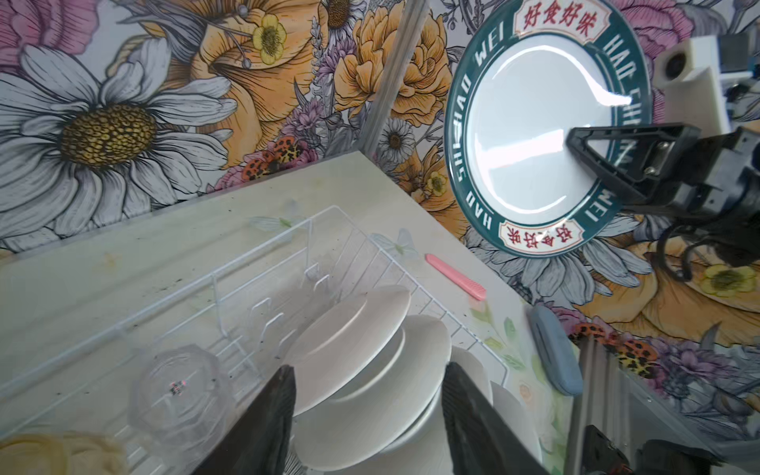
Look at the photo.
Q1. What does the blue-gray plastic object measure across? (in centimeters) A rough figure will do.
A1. about 7 cm

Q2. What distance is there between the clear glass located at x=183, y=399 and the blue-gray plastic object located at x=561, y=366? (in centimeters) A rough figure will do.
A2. about 58 cm

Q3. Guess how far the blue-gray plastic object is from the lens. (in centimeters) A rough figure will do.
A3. about 49 cm

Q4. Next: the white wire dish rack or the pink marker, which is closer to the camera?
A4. the white wire dish rack

